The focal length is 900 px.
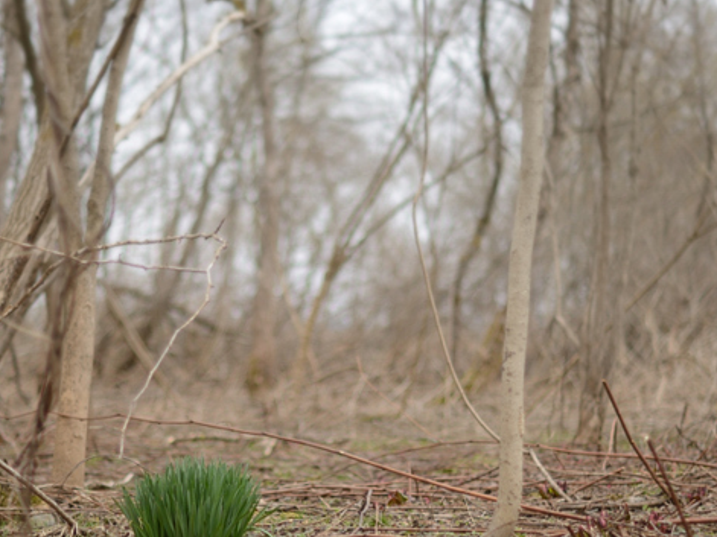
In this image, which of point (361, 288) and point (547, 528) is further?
point (361, 288)

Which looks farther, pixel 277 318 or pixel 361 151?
pixel 361 151

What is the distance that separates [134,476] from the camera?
4138 millimetres

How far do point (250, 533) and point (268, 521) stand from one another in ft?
0.71

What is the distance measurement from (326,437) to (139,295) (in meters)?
5.02

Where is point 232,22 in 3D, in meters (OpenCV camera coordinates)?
(-0.78, -1.49, 5.56)

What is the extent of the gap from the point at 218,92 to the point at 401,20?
325 cm

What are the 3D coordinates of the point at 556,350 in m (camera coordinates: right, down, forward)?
(1.98, 0.84, 9.09)

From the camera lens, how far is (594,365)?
5704 mm

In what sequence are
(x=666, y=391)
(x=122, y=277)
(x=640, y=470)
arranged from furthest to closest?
(x=122, y=277) > (x=666, y=391) > (x=640, y=470)

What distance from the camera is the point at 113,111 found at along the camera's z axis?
3.29 meters

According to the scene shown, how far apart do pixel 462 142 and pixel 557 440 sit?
18.2ft

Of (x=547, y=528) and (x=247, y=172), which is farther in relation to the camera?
(x=247, y=172)

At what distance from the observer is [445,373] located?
379 inches

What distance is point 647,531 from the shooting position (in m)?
2.84

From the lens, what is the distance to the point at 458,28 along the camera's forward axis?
9.17 metres

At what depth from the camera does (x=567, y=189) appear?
10707 mm

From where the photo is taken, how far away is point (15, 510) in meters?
3.24

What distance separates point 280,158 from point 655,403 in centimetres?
556

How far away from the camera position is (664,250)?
1175 cm

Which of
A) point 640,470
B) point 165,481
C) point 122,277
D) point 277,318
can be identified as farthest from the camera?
point 122,277

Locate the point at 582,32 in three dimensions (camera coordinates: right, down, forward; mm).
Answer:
(1744, -1835, 7338)

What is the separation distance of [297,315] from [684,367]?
160 inches
